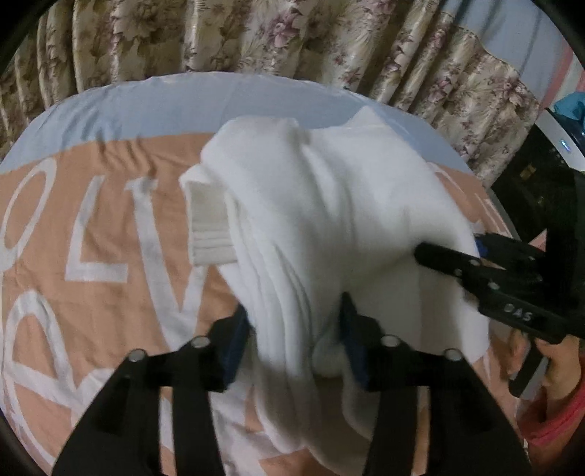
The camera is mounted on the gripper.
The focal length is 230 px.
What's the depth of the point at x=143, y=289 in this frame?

119 mm

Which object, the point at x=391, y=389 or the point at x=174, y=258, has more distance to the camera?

the point at x=174, y=258

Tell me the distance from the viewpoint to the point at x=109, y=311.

103 mm

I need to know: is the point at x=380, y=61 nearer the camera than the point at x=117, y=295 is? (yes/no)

no

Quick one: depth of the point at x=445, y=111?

608 mm

